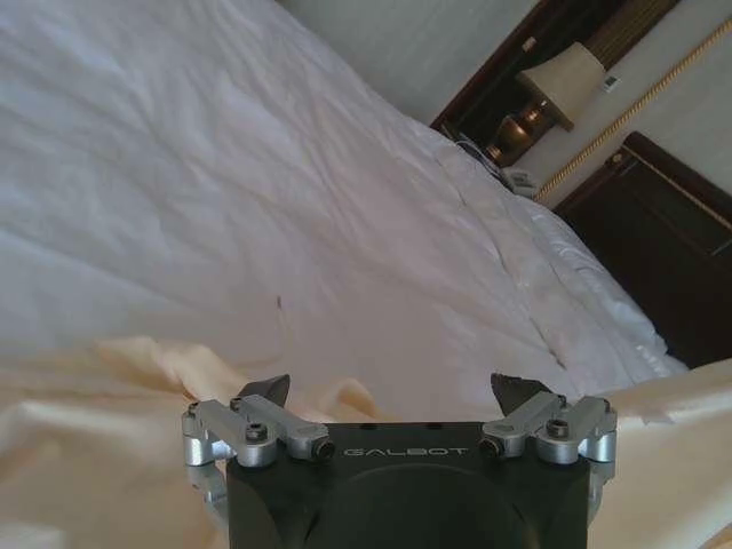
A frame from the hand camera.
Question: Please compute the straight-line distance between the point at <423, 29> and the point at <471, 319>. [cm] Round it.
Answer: About 332 centimetres apart.

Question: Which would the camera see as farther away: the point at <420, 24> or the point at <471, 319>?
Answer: The point at <420, 24> is the more distant one.

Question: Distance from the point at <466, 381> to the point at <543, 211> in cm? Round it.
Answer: Around 166 centimetres.

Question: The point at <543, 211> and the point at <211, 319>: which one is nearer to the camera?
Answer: I'd say the point at <211, 319>.

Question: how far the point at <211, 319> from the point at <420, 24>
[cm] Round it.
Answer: 362 centimetres or so.

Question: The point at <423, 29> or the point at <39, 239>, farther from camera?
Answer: The point at <423, 29>, it's more distant.

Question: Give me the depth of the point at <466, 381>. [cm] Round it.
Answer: That's 58 centimetres.

